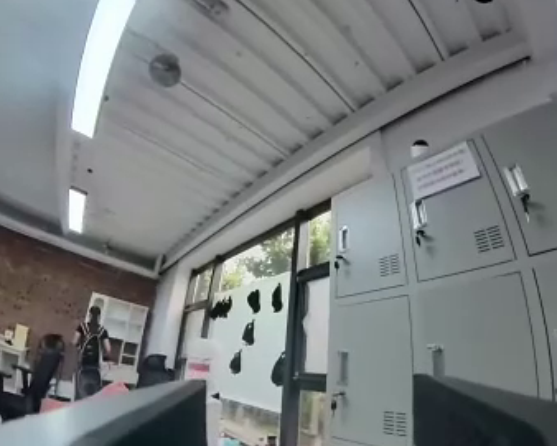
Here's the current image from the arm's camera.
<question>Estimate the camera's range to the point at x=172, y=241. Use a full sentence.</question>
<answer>The point at x=172, y=241 sits 157.7 in from the camera.</answer>
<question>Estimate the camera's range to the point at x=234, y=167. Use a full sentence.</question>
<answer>The point at x=234, y=167 sits 97.0 in from the camera.</answer>
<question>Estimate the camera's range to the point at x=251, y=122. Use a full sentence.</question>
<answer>The point at x=251, y=122 sits 79.1 in from the camera.</answer>
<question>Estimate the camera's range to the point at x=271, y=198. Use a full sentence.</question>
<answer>The point at x=271, y=198 sits 96.3 in from the camera.</answer>
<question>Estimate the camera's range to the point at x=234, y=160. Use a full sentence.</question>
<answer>The point at x=234, y=160 sits 94.0 in from the camera.</answer>
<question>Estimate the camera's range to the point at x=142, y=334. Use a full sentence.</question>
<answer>The point at x=142, y=334 sits 152.6 in from the camera.</answer>
